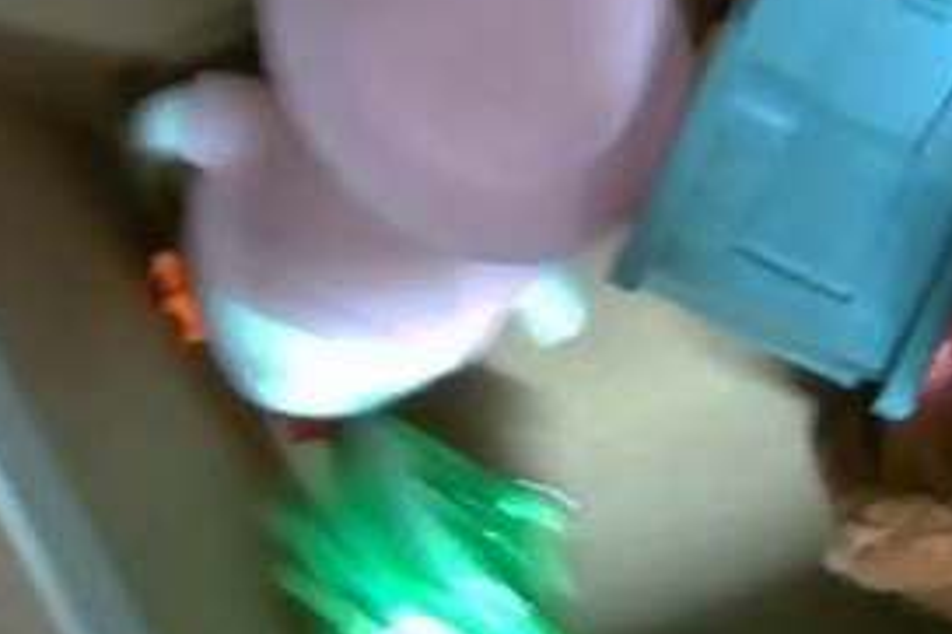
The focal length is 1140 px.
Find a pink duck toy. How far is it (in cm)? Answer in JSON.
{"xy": [449, 141], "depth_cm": 14.3}
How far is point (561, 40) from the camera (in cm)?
14.4
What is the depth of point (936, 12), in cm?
14.8
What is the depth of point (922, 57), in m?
0.15
